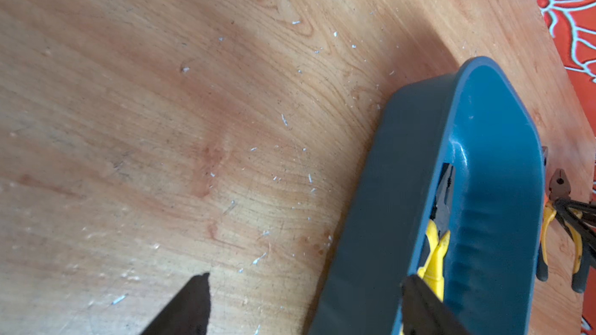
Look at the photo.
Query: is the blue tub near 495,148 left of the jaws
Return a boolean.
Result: false
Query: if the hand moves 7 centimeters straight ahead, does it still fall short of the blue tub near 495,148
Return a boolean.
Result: true
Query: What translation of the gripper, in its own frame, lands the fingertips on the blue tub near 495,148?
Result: right 17.9 centimeters, down 4.9 centimeters, forward 16.5 centimeters
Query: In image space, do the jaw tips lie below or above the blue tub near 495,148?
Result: below
